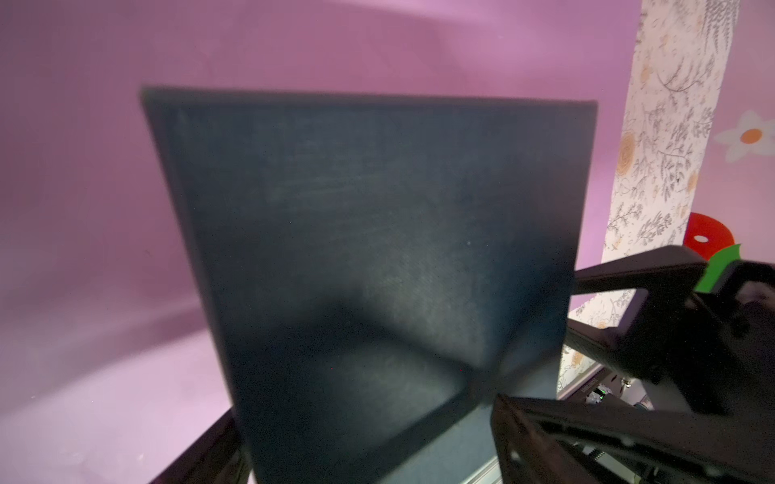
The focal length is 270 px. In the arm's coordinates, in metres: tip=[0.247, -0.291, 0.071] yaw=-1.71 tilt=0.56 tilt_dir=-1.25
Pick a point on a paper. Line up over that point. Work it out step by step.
Paper: at (83, 210)
Where the gripper would land: (373, 411)
Gap right in the image ≈ -0.080 m
Gap up in the image ≈ 0.065 m
Image right, in the arm's axes = (cos(yaw), sin(yaw)) = (cos(-1.71), sin(-1.71)) = (-0.139, -0.990)
Image up, in the arm's axes = (-sin(yaw), cos(yaw)) = (0.990, -0.139)
Move = gap right × image right + gap up × image up = -0.080 × (-0.139, -0.990) + 0.065 × (0.990, -0.139) = (0.075, 0.070) m
Target = tip + move = (0.247, -0.291) + (0.075, 0.070) = (0.322, -0.221) m
Distance to move = √(0.075² + 0.070²) = 0.103 m
Already lined up (within 0.02 m)? 0.103 ≥ 0.02, so no
